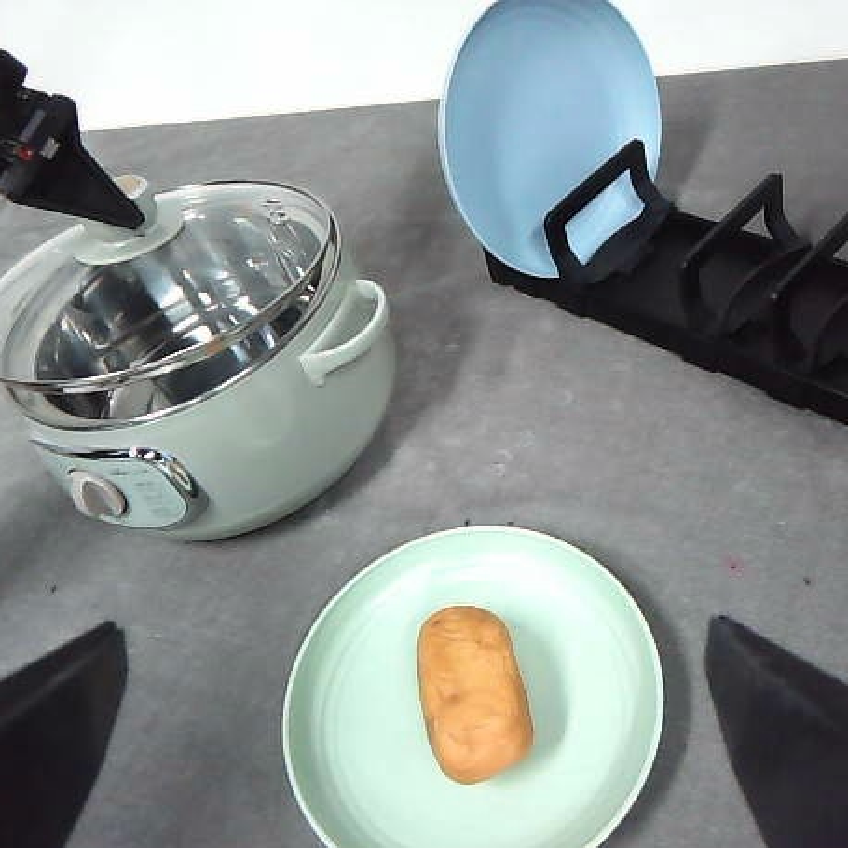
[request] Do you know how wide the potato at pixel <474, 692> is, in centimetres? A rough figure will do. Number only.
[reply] 5
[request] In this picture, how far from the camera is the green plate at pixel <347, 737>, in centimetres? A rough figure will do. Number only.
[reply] 46
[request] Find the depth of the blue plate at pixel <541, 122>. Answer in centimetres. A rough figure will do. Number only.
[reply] 62
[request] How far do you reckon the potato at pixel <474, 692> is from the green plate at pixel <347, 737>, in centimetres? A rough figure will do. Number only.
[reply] 9
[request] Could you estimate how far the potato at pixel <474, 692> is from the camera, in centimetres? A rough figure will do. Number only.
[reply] 41
